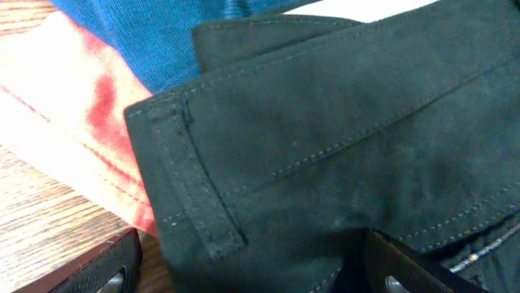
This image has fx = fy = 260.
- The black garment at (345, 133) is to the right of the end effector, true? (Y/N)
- Y
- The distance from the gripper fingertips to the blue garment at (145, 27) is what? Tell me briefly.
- I'd put it at 96 millimetres.
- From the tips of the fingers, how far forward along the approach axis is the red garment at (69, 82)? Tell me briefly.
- Around 40 millimetres to go.
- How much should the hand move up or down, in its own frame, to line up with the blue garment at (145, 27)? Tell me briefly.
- Shift 71 millimetres up.
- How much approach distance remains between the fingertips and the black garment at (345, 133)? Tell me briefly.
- Roughly 28 millimetres ahead of the tips.
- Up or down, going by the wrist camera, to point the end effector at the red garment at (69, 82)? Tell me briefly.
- Move the hand up.
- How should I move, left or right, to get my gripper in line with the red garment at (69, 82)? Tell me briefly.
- The answer is left.
